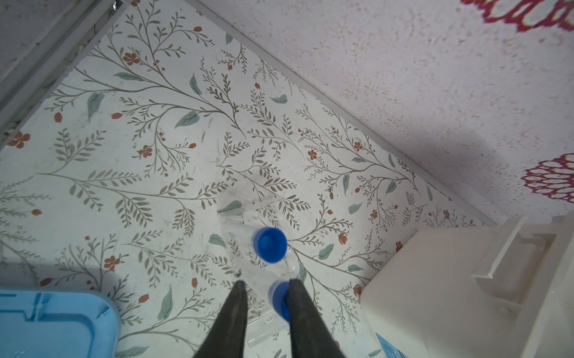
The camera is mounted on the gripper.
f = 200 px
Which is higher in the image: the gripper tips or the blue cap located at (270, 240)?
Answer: In the image, the blue cap located at (270, 240) appears higher than the gripper tips.
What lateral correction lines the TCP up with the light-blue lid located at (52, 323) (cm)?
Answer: Looks like 19.4cm to the left.
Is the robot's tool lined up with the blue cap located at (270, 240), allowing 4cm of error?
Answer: Yes
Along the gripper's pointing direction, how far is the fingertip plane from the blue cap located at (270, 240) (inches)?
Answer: It's 0.5in.
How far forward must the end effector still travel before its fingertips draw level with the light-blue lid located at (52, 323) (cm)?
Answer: 4.7cm.
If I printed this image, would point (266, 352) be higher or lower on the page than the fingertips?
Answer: Point (266, 352) is lower in the image.
